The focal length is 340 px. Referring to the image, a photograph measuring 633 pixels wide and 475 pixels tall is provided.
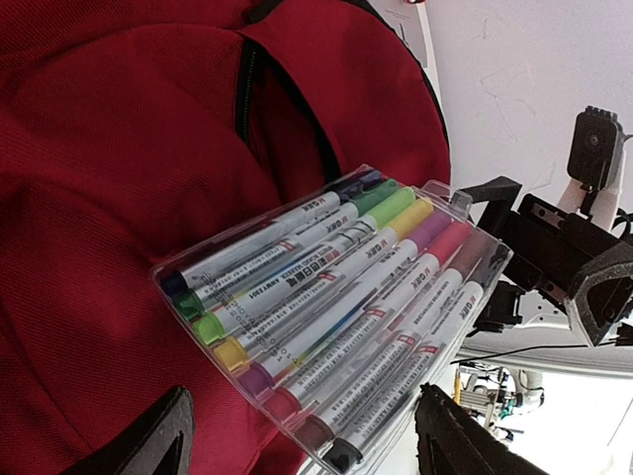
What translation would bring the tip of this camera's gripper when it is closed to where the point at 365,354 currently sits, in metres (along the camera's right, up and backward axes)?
(0.020, 0.008, -0.020)

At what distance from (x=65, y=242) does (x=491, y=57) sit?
2.365ft

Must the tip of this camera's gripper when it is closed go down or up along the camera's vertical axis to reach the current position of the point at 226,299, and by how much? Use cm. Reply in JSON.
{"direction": "up", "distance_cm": 2.7}

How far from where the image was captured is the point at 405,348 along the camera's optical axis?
117 millimetres

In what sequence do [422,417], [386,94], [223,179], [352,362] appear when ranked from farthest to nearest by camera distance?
1. [386,94]
2. [223,179]
3. [352,362]
4. [422,417]

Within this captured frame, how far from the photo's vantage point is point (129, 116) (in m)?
0.101

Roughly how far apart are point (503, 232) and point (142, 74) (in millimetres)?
263

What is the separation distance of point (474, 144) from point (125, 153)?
678mm

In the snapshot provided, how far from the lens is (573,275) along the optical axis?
0.184m

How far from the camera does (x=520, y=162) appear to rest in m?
0.576

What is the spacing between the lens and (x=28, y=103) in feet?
0.238

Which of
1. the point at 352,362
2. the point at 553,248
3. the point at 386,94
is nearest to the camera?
the point at 352,362

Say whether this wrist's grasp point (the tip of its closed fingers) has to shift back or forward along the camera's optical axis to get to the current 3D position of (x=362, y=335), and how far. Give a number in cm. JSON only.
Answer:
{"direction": "forward", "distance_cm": 2.5}

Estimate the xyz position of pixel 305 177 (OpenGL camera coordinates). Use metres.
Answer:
(-0.002, 0.032, -0.197)

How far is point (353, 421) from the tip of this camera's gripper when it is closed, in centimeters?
1.7

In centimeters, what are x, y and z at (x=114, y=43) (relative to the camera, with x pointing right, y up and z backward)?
(-6.9, 6.7, -9.4)

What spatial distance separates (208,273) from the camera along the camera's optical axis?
122 mm

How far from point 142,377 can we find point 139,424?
5.8cm

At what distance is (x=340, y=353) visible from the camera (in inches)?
4.41

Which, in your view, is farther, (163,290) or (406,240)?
(406,240)

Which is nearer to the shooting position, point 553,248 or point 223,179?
point 223,179

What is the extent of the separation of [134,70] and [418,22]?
423mm

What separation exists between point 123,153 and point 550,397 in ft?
8.994

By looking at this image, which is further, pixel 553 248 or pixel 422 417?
pixel 553 248

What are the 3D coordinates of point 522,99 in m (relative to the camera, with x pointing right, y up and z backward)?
(0.419, 0.257, -0.532)

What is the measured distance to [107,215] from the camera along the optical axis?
0.101 meters

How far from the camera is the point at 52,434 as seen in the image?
0.087 m
